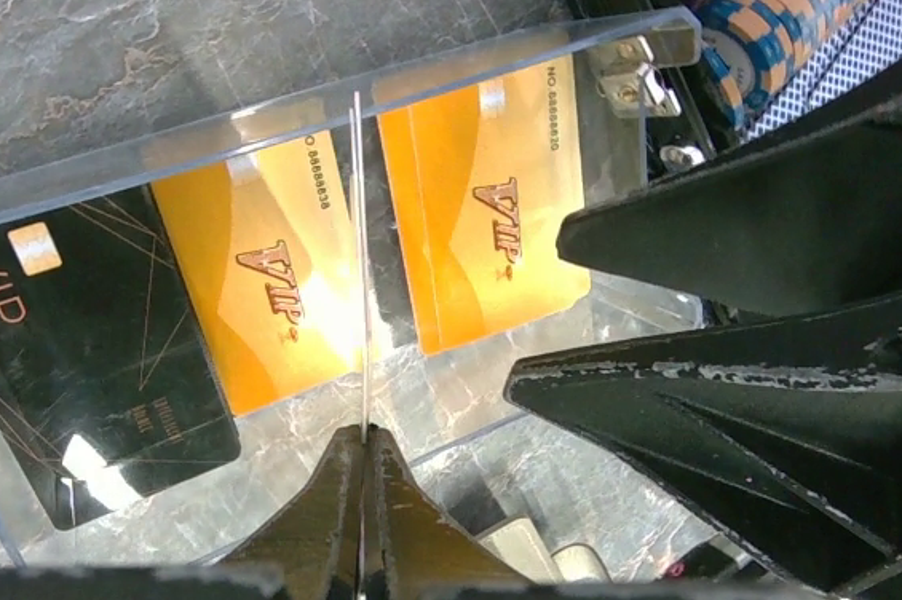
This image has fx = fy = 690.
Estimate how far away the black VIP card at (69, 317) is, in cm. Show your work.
True size ≈ 8.0 cm
Edges: (28, 218), (144, 495)
Apparent size = √((144 - 28)² + (495 - 218)²) = 300 px
Distance = focal length · true size / apparent size = 690 · 8.0 / 300 = 18.4 cm
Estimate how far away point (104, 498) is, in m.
0.19
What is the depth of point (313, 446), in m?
0.25
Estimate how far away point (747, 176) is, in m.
0.16
